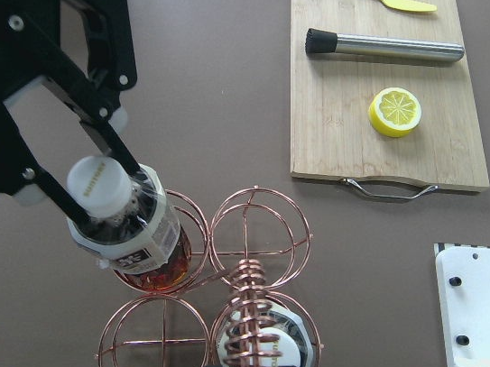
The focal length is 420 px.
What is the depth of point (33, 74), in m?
0.188
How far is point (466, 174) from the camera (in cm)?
50.7
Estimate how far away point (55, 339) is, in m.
0.429
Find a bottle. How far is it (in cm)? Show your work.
Position in the image: (137, 239)
Edges: (80, 246), (167, 202)
Size in the image = √((167 - 80)² + (246 - 202)²) = 97 px
Actual size ≈ 5.8 cm
Distance from the camera = focal length × actual size / size in the image = 420 × 5.8 / 97 = 25.1 cm
